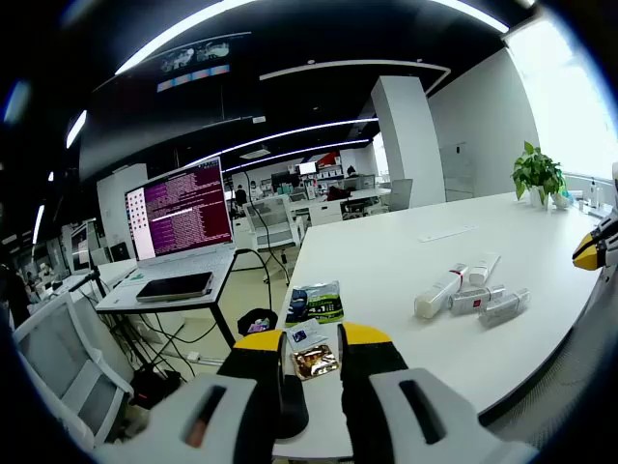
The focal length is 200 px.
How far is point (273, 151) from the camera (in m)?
4.943
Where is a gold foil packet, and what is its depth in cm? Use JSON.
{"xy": [314, 362], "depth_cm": 26.8}
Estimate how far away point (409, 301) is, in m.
0.362
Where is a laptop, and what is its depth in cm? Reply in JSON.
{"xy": [177, 213], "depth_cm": 46.4}
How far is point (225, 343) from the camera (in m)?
1.366
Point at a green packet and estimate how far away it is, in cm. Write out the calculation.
Pixel: (316, 302)
Opposite edges: (289, 307), (340, 300)
Span in the image = √((340 - 289)² + (307 - 300)²) = 51 px
True span ≈ 11.4 cm
Depth = focal length × true span / span in the image = 200 × 11.4 / 51 = 44.7 cm
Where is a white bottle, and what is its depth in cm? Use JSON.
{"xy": [428, 304], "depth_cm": 28.7}
